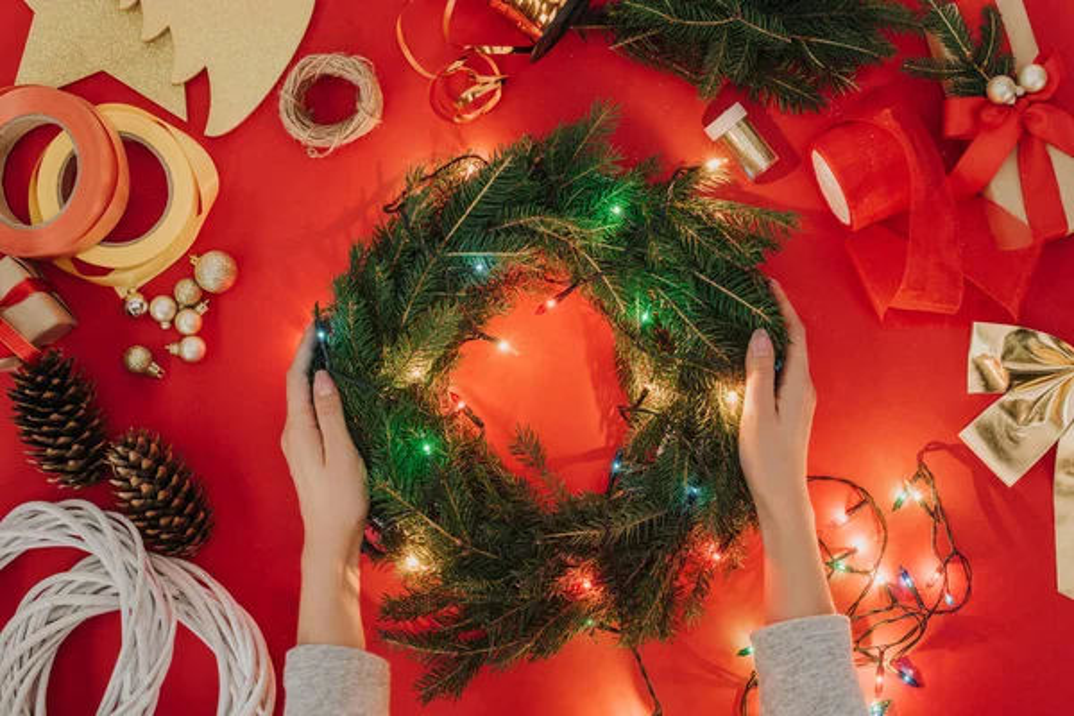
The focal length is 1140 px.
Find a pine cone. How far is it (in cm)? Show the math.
Location: (59, 421)
Opposite edges: (40, 360), (83, 485)
Size in the image = √((83 - 40)² + (485 - 360)²) = 132 px
Real size ≈ 9.7 cm
Depth = focal length · real size / size in the image = 1140 · 9.7 / 132 = 83.8 cm
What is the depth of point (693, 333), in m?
0.789
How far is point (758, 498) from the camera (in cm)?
79.8
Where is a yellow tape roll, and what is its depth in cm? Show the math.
Location: (174, 219)
Opposite edges: (56, 262), (206, 153)
Size in the image = √((206 - 56)² + (262 - 153)²) = 185 px
Real size ≈ 14.3 cm
Depth = focal length · real size / size in the image = 1140 · 14.3 / 185 = 88.1 cm
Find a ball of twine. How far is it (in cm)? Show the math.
Location: (339, 129)
Opposite edges: (287, 131), (375, 72)
Size in the image = √((375 - 287)² + (131 - 72)²) = 106 px
Real size ≈ 8.1 cm
Depth = focal length · real size / size in the image = 1140 · 8.1 / 106 = 87.1 cm
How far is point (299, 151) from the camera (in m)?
0.893
